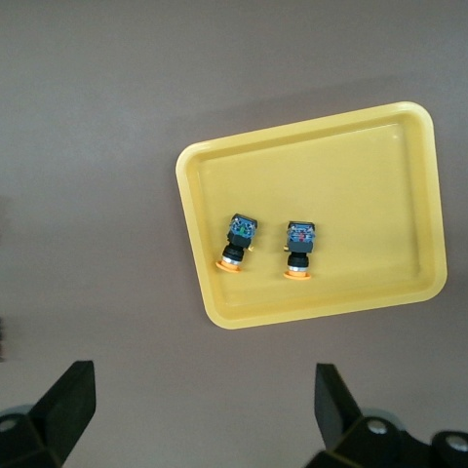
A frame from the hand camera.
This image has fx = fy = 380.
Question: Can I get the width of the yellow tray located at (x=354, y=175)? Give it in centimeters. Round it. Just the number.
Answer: 33

